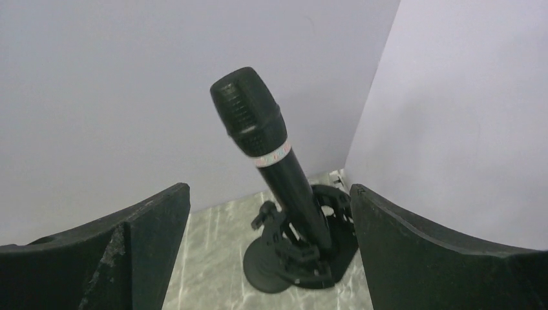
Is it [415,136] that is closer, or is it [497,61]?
[497,61]

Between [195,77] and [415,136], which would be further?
[415,136]

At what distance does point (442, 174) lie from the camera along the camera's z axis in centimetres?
36.1

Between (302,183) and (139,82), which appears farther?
(139,82)

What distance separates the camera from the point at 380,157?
1.644ft

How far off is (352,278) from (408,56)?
0.402m

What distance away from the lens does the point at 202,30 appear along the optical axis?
306 millimetres

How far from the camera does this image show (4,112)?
308 millimetres

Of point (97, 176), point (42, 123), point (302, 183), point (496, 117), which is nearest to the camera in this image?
point (302, 183)

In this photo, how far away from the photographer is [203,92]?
37.3cm

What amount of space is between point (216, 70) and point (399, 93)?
0.257 meters

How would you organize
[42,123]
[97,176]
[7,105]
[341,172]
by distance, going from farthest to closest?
[341,172] > [97,176] > [42,123] > [7,105]

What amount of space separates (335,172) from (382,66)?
1.015ft

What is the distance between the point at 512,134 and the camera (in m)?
0.258

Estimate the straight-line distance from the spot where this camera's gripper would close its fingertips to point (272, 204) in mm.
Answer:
174

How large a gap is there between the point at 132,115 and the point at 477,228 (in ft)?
1.479

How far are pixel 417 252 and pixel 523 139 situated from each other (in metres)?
0.258

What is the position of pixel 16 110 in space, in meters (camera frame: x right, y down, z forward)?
(-0.294, -0.049, 0.311)

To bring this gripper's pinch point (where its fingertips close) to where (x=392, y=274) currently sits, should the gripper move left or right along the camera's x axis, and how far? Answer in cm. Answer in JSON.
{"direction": "right", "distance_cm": 4.3}

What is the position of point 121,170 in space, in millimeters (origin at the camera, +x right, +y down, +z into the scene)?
(-251, 27, 443)

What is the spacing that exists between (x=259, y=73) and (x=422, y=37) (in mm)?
205

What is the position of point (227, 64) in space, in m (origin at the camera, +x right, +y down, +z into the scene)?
(-0.064, -0.111, 0.351)

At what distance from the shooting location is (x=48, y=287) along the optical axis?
60mm

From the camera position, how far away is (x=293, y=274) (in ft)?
0.831

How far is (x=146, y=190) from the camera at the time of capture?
502mm

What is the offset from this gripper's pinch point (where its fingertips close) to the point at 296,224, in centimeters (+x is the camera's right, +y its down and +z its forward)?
(2.2, 4.8, 11.6)

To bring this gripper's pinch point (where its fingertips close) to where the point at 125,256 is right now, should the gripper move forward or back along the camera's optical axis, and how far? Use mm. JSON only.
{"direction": "back", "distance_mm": 60}
